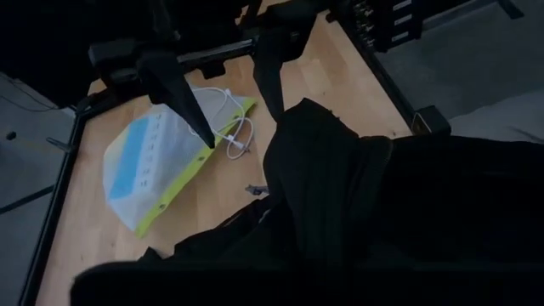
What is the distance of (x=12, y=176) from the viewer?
2.658m

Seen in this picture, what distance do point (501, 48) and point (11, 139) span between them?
14.598 ft

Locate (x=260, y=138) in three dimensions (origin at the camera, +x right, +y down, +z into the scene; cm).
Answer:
(-2.6, -3.3, 52.8)

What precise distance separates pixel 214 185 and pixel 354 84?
12.68 inches

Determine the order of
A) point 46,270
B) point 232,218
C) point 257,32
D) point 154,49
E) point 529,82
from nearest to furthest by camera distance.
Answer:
point 154,49, point 257,32, point 232,218, point 46,270, point 529,82

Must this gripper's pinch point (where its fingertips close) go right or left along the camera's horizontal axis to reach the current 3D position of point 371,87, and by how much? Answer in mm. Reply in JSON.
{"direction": "right", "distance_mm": 167}

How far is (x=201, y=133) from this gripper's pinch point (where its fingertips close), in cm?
13.1

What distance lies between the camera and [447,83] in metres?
1.444

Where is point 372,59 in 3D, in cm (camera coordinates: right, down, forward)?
(19.1, -18.7, 53.3)

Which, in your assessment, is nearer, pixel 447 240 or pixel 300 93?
pixel 447 240

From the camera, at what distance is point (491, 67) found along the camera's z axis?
1412 mm

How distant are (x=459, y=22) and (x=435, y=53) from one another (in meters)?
0.287

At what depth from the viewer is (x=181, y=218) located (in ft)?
1.626

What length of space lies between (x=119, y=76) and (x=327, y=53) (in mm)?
468

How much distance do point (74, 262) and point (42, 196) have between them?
2.402 metres

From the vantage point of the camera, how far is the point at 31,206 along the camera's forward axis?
2301 millimetres

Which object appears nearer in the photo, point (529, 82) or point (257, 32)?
point (257, 32)

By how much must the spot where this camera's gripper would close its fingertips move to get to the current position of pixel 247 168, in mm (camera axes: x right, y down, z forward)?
(-58, 4, 392)

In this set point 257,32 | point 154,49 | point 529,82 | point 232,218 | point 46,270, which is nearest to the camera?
point 154,49

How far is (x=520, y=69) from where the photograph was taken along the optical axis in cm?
135.4

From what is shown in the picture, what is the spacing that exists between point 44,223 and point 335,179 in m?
0.738

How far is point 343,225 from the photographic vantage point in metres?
0.074

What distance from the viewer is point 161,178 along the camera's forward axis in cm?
49.4

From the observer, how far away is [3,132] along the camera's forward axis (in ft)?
10.531

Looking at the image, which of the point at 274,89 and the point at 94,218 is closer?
the point at 274,89

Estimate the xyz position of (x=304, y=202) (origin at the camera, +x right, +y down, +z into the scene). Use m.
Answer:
(0.009, 0.014, 0.082)

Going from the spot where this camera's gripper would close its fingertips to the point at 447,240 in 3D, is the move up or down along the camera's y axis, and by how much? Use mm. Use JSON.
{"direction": "down", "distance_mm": 50}
